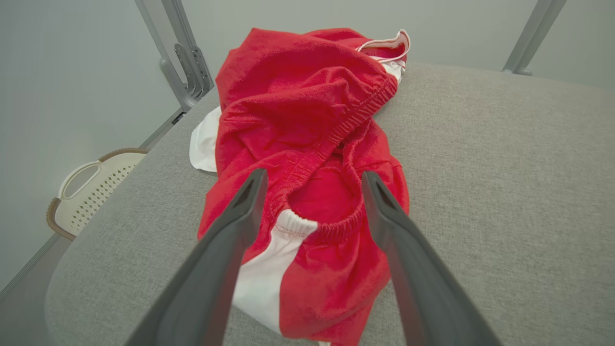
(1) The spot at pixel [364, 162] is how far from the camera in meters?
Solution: Its depth is about 0.194 m.
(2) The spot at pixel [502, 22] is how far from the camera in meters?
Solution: Its depth is about 0.524 m.
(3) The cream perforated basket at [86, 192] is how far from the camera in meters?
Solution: Its depth is about 0.552 m.
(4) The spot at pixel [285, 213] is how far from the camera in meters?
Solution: Its depth is about 0.139 m.
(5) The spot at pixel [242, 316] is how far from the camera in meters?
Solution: Its depth is about 0.156 m.
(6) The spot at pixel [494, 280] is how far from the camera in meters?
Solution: Its depth is about 0.156 m.
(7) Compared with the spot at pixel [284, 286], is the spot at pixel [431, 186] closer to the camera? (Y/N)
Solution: N
